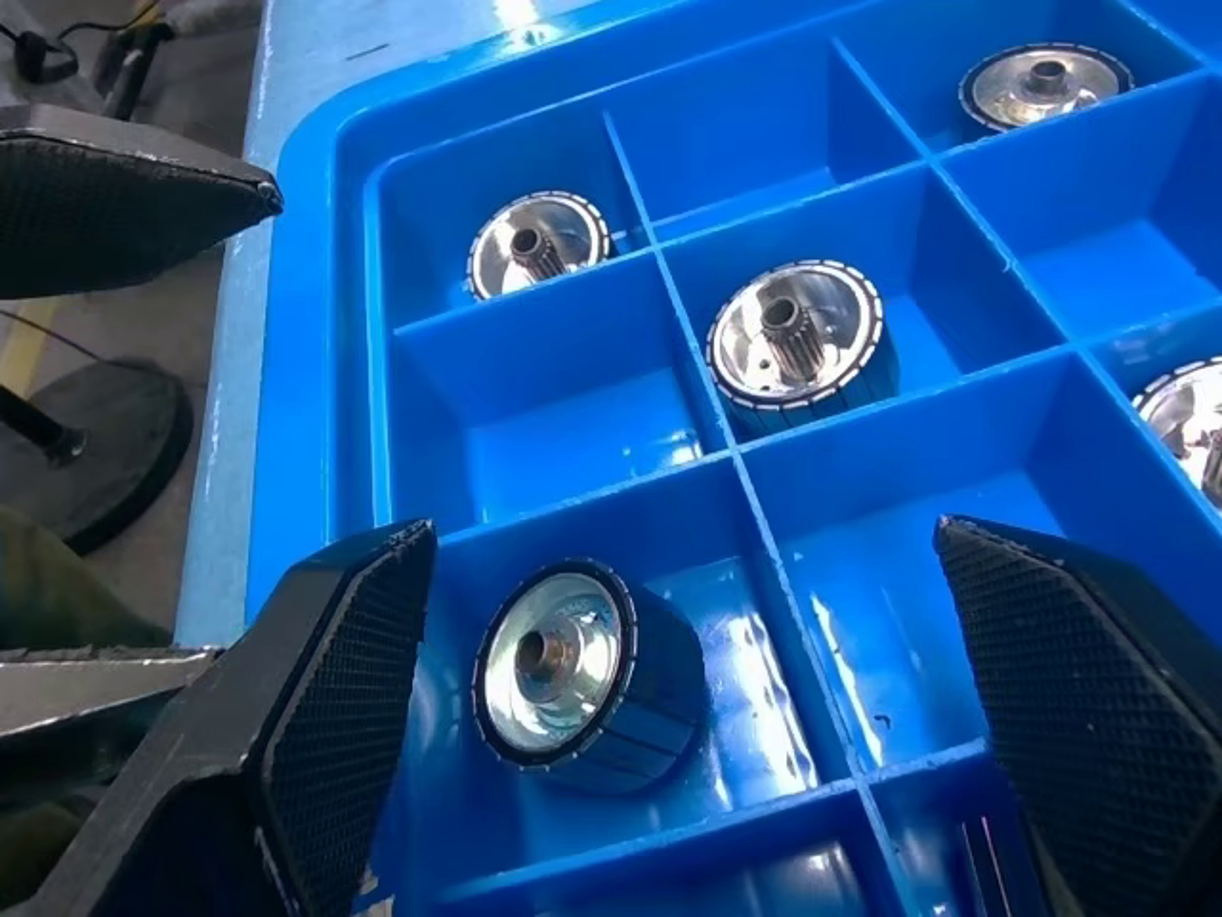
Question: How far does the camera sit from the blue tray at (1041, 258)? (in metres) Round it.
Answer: About 0.16 metres.

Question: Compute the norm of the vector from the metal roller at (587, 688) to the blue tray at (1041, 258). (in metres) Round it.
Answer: Straight line: 0.14 metres.

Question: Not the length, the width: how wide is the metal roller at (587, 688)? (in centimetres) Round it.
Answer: Something like 4 centimetres.

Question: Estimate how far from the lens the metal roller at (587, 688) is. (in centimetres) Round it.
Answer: It's about 12 centimetres away.

